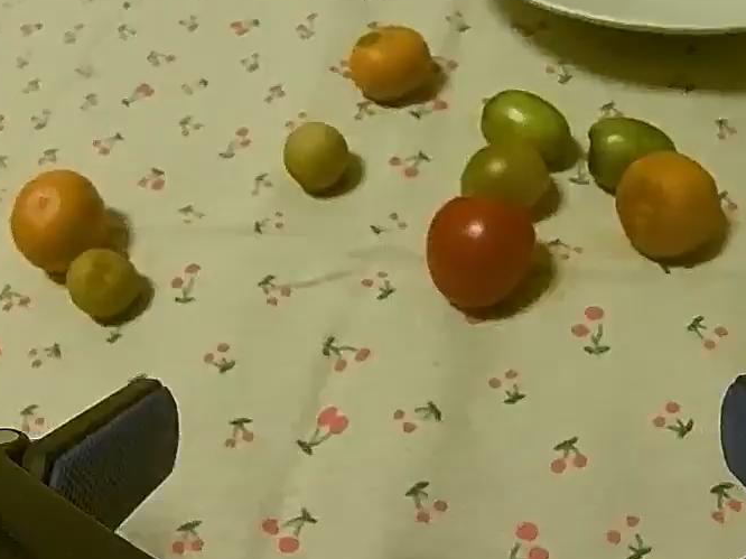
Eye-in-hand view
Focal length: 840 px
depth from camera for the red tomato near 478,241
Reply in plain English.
The z-distance from the camera to the red tomato near 478,241 is 27 cm.
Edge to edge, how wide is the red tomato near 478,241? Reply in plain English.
The red tomato near 478,241 measures 4 cm across.
